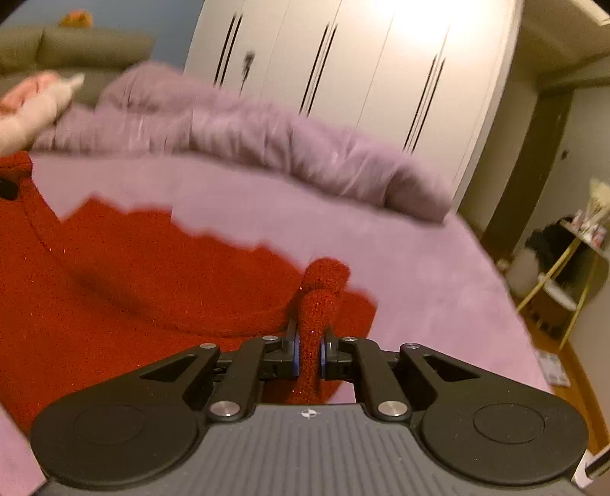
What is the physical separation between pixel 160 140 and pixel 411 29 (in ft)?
5.838

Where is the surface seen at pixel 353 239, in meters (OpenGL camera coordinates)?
(0.089, 0.039, -0.556)

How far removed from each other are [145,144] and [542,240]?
2.344 metres

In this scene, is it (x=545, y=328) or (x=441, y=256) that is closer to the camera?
(x=441, y=256)

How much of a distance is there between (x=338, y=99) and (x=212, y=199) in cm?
162.3

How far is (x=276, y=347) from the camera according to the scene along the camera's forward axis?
0.335 feet

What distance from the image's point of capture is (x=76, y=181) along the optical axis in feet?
1.572

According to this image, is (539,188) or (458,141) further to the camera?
(539,188)

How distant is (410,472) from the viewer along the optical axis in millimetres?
37

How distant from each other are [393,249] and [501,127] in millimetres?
3415

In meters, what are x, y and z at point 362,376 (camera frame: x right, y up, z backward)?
(0.015, -0.033, -0.074)

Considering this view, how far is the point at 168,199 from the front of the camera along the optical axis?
0.518 metres

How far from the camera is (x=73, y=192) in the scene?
1.428ft

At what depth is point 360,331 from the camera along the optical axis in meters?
0.299

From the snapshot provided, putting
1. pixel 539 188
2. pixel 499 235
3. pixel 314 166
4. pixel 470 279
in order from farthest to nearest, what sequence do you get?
pixel 499 235, pixel 539 188, pixel 314 166, pixel 470 279

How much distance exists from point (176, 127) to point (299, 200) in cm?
50.6

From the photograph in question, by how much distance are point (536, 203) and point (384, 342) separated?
2921mm

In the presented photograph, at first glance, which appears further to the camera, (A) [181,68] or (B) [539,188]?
(B) [539,188]

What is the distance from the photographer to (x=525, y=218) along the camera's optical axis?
2.305m

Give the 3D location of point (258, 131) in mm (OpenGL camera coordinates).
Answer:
(-150, 383, -784)

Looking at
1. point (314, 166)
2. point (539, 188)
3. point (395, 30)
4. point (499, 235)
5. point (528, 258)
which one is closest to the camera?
point (314, 166)

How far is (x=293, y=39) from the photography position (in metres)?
1.630

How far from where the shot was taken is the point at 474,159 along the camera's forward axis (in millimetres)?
1657
